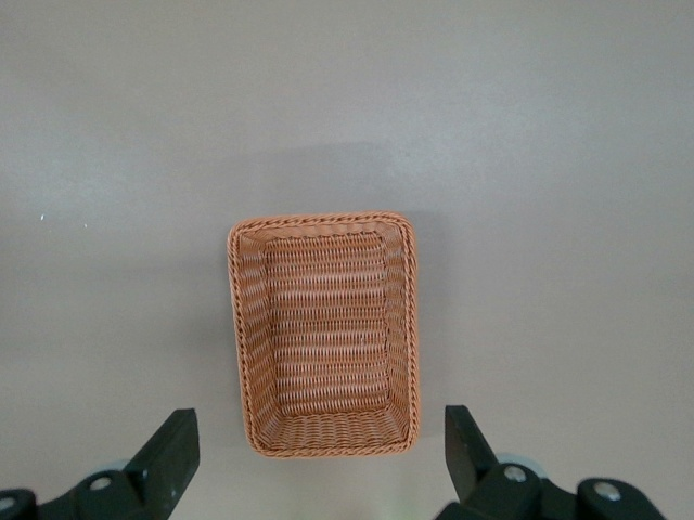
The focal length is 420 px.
**Tell me the distance from the camera to the basket at pixel [326, 337]. No need to be exact. Reply in plain English.**
Estimated at 62 cm.

**How far away from the viewer does the point at [377, 478] sit? No need to be exact. Reply in plain English.**
Maybe 66 cm.

**distance the point at [334, 498] and the basket at pixel [326, 337]
No need to be exact. Reply in plain English.**
Close to 27 cm.

